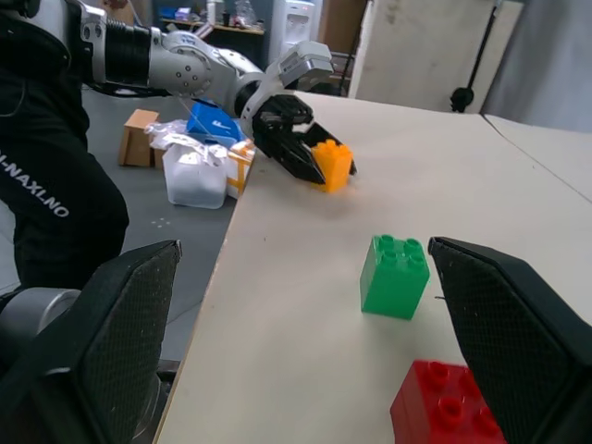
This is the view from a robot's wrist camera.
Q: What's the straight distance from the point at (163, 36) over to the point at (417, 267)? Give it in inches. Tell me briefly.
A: The distance is about 12.5 inches.
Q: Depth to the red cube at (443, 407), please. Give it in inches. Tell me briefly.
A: About 5.3 inches.
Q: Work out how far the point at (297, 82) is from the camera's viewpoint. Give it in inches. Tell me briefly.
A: About 13.8 inches from the camera.
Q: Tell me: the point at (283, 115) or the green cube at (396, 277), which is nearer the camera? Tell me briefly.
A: I'd say the green cube at (396, 277).
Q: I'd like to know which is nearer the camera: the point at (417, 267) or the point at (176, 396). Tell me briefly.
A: Looks like the point at (176, 396).
